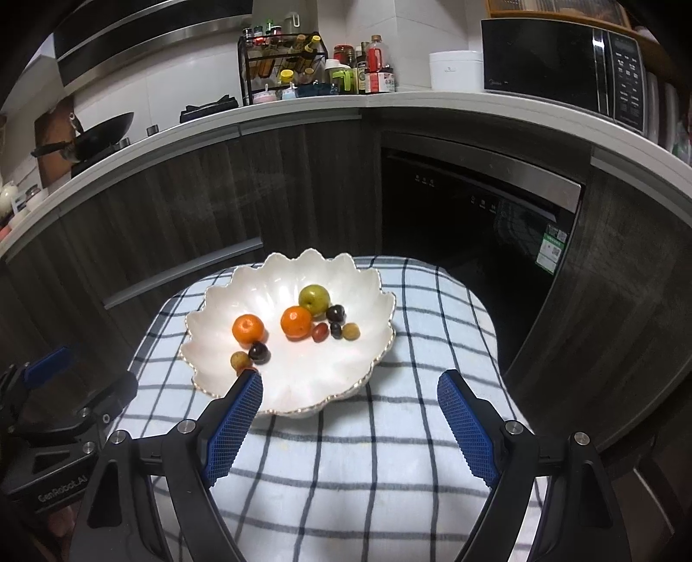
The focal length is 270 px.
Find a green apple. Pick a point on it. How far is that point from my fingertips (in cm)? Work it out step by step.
Where the fingertips would meet: at (352, 371), depth: about 12.9 cm
Green apple: at (313, 297), depth: about 37.3 cm
Forward = object depth - fingertip depth = 37.3 - 12.9 = 24.4 cm
Right of the fingertips: about -5.2 cm
Down from the fingertips: about -3.7 cm
Distance = sqrt(forward^2 + right^2 + down^2) = sqrt(24.4^2 + (-5.2)^2 + (-3.7)^2) = 25.2 cm
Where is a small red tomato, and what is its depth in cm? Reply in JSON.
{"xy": [320, 330], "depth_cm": 35.9}
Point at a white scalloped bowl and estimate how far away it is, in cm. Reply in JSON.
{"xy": [303, 375], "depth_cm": 32.0}
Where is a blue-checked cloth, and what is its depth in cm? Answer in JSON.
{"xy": [371, 479], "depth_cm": 22.0}
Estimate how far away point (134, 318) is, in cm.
66.0
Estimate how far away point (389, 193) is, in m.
0.77
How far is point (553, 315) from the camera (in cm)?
40.0
